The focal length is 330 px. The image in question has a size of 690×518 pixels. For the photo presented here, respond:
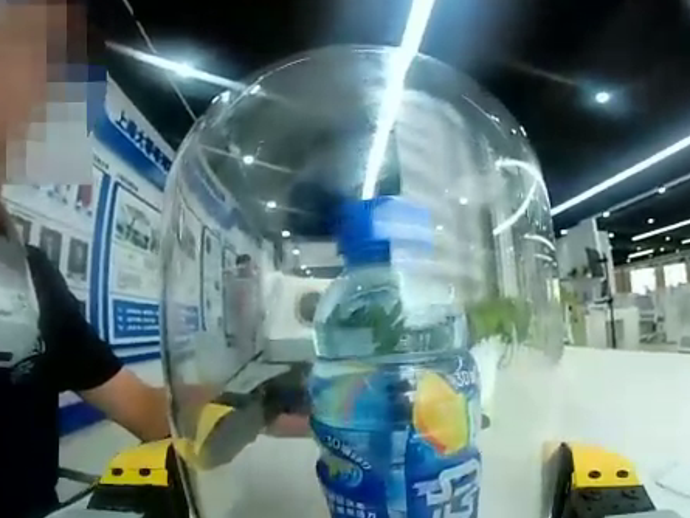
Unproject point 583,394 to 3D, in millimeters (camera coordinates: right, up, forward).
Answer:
(451, -249, 458)

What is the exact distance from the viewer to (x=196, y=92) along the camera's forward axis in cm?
238.4

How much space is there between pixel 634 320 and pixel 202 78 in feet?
17.220

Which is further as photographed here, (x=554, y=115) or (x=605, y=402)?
(x=554, y=115)

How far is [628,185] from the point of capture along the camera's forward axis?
2.927m

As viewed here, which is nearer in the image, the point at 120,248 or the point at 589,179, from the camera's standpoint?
the point at 120,248

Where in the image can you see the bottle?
(399, 444)

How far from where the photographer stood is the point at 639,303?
3.049 meters

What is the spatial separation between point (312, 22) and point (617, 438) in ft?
8.304

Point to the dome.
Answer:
(219, 264)

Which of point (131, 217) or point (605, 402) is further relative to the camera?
point (131, 217)

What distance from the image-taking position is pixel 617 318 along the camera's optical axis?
294.8cm

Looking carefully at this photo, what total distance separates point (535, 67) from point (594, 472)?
283.2 cm

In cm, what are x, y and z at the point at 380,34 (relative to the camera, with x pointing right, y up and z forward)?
(21.9, 159.0, 190.4)

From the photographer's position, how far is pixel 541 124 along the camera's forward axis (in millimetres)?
2545

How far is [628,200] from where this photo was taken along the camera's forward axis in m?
3.216

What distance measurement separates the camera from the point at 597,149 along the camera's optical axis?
259.1 centimetres

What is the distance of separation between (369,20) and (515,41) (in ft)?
3.445

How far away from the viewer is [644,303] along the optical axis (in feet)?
9.883
